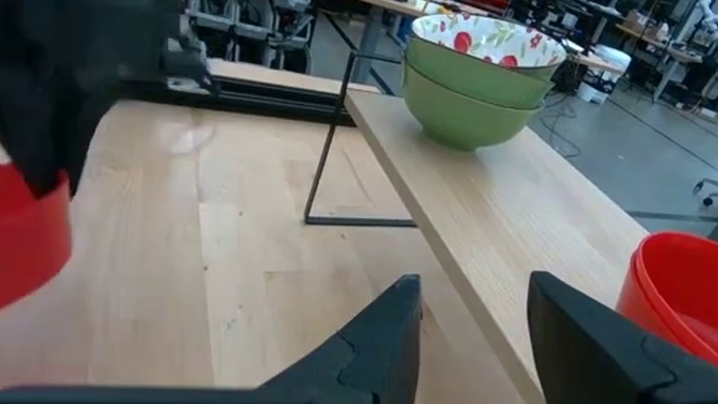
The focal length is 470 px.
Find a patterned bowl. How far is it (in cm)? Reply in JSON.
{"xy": [499, 41], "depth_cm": 38.6}
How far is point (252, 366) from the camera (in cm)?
32.6
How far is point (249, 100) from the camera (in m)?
0.626
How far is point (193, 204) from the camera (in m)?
0.447
